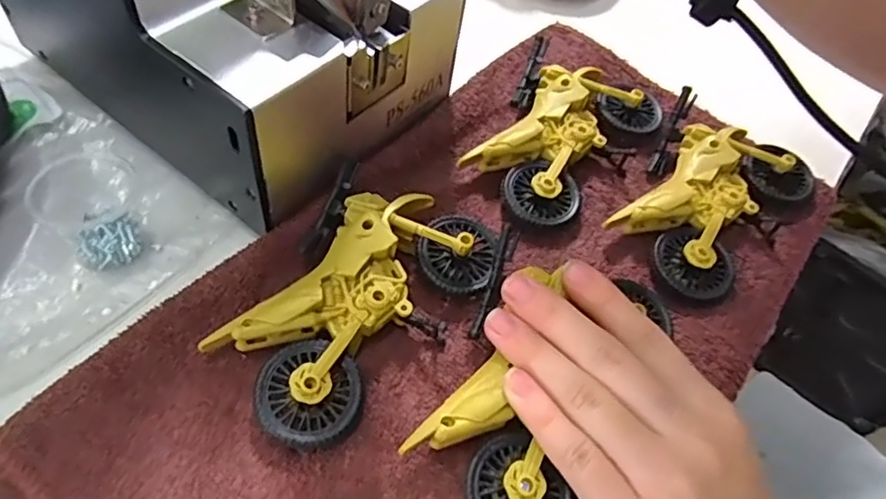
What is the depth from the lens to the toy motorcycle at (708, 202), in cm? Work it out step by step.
Opposite edges: (789, 152), (672, 290)
Real span parallel to the image plane ≈ 8.8 cm
Span in pixels = sqrt((789 - 672)^2 + (290 - 152)^2) = 181 px
Focal length ≈ 590 px
Depth = focal length * real span / span in pixels = 590 * 8.8 / 181 = 28.7 cm
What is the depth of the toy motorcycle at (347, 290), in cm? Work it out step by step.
Opposite edges: (434, 199), (256, 417)
Real span parallel to the image plane ≈ 11.1 cm
Span in pixels = sqrt((434 - 256)^2 + (417 - 199)^2) = 281 px
Depth = focal length * real span / span in pixels = 590 * 11.1 / 281 = 23.3 cm
